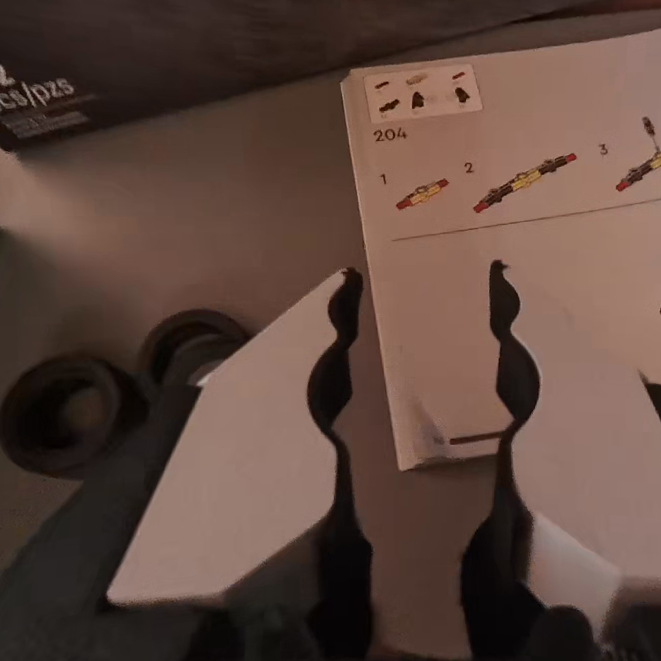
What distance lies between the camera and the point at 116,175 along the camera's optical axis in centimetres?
27.5

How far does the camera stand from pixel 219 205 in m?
0.26

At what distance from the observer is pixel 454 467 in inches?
8.08

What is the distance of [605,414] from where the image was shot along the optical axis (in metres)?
0.08

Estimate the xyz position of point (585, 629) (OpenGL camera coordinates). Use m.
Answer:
(0.028, -0.032, -0.055)

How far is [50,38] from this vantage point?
23.8 cm

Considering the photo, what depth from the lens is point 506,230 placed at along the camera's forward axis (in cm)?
23.0

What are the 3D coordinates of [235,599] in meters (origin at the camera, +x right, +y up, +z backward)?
(-0.010, -0.030, -0.066)

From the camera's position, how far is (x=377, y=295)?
231 millimetres

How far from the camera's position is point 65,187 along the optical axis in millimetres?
277

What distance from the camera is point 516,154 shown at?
0.24 metres
